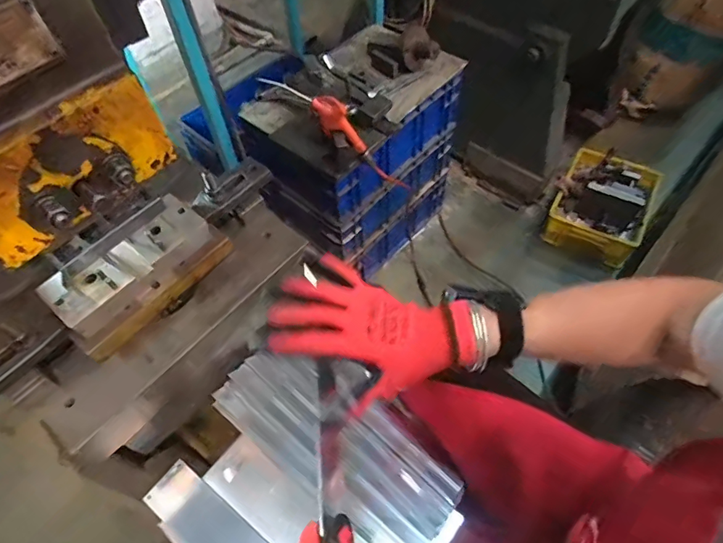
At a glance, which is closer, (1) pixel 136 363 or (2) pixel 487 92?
(1) pixel 136 363

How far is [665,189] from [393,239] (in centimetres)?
74.8

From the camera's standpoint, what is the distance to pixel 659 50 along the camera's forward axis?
127.7 cm

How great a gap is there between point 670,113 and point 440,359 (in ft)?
5.13

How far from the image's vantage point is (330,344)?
371 mm

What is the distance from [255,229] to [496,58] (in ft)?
2.93

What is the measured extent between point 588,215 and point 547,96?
396mm

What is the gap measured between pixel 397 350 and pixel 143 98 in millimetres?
293

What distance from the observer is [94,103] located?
344 millimetres

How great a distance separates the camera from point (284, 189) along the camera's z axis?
1121mm

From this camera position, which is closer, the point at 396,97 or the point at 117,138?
the point at 117,138

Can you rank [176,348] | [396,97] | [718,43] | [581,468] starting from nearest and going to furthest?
[581,468], [176,348], [396,97], [718,43]

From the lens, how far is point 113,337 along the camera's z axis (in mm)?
521

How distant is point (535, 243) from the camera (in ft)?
4.41

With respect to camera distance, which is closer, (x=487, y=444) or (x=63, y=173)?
(x=63, y=173)

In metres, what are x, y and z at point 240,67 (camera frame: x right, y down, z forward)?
(-0.494, -0.830, 1.843)

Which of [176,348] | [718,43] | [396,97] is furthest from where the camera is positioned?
[718,43]

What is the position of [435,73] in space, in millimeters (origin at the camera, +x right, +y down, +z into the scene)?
(169, -450, 1028)

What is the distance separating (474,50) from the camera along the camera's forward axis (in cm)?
121.5

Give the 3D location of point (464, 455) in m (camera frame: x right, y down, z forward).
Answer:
(0.129, 0.229, 0.564)

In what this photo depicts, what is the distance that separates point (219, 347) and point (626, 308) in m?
0.46

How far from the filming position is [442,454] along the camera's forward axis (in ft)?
1.89

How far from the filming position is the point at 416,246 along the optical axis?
4.508ft
